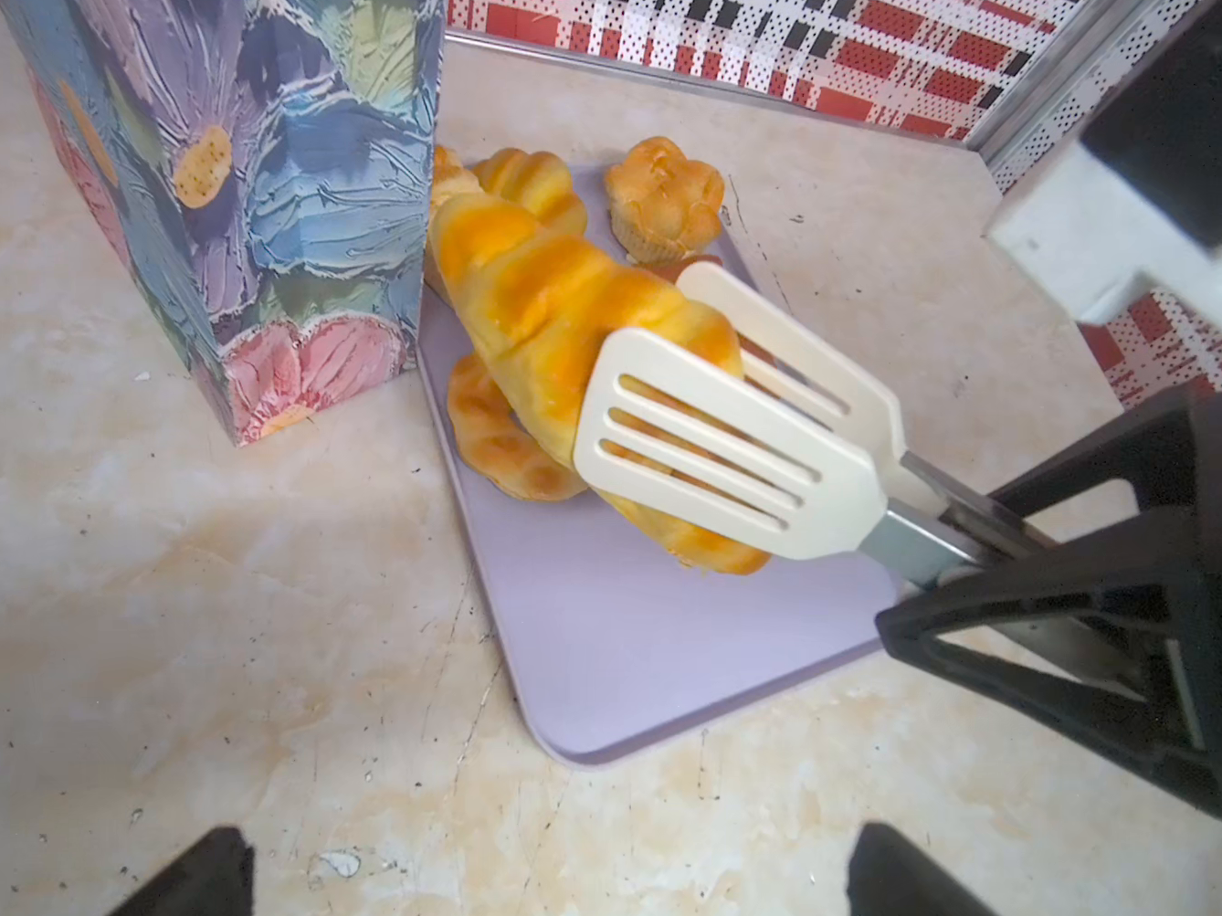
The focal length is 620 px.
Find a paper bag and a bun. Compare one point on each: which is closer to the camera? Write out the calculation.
Paper bag: at (247, 162), depth ~ 20.7 cm
Bun: at (665, 198), depth ~ 42.3 cm
Comparison: 20.7 < 42.3
Closer: paper bag
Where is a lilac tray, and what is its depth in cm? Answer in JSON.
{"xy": [656, 655], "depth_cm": 33.7}
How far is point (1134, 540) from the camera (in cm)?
13.1
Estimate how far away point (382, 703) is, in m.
0.292
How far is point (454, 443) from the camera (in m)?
0.354
